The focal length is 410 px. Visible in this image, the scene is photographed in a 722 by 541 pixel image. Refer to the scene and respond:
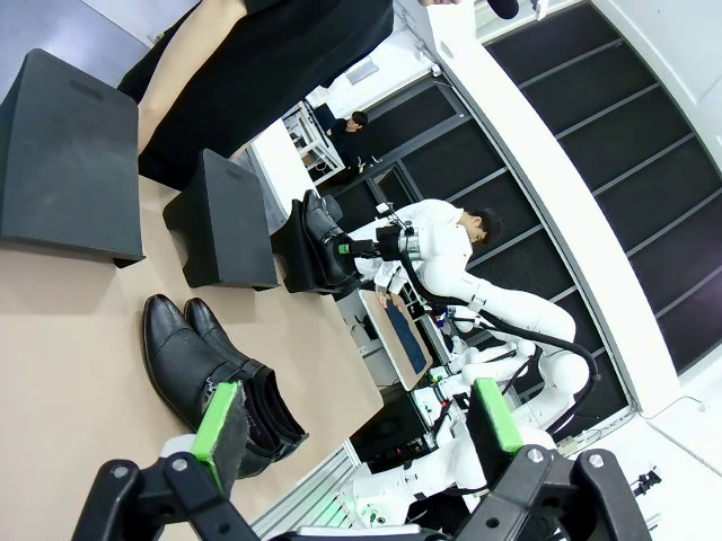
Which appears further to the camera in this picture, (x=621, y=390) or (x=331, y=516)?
(x=621, y=390)

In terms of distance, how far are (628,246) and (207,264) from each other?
4468 mm

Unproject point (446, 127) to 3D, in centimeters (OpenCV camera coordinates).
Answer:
(109.0, -189.2, 489.9)

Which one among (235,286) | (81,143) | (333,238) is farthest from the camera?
(333,238)

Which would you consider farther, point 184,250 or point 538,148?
point 538,148

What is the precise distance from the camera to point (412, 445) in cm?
230.3

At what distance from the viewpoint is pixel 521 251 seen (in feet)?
14.853

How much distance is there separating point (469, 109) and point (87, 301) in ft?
16.987

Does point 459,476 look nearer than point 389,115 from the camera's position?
Yes

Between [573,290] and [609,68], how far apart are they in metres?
2.838

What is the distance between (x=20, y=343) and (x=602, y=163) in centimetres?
495.8

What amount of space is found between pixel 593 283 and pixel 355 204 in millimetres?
3108

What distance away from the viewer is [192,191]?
0.659 metres

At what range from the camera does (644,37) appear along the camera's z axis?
3.423 metres

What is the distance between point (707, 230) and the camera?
3383 millimetres

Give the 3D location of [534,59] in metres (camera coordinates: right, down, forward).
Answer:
(2.190, -2.744, 4.332)

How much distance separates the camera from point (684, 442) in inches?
96.12

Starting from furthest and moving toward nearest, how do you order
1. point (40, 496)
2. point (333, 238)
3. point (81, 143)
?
1. point (333, 238)
2. point (81, 143)
3. point (40, 496)

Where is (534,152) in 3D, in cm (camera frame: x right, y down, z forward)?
(199.8, -142.7, 427.7)

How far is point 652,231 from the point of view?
12.043ft

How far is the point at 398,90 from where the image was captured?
199.87 inches

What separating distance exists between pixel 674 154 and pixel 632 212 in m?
0.964

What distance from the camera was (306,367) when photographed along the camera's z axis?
896 mm
